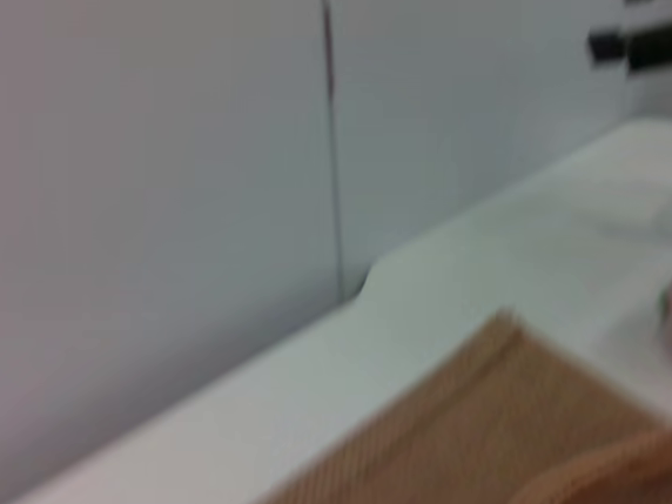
Relative to the camera, the handle at (609, 479) sits at a depth of 0.275 m.
Measured from the camera, the surface at (125, 220) is 0.333 m away.
In the depth comparison of the surface at (58, 337) and the surface at (391, 38), the closer one is the surface at (58, 337).
Of the surface at (388, 118) and the surface at (279, 385), the more distant from the viewpoint is the surface at (388, 118).
The straight-line distance between the handle at (609, 479) and the surface at (72, 89) is 0.263 m.
The estimated depth of the surface at (72, 89) from the camera is 0.298 m.
The surface at (444, 498) is at a depth of 0.276 m.
The straight-line distance between the surface at (391, 38) and the surface at (58, 337) is 0.252 m.
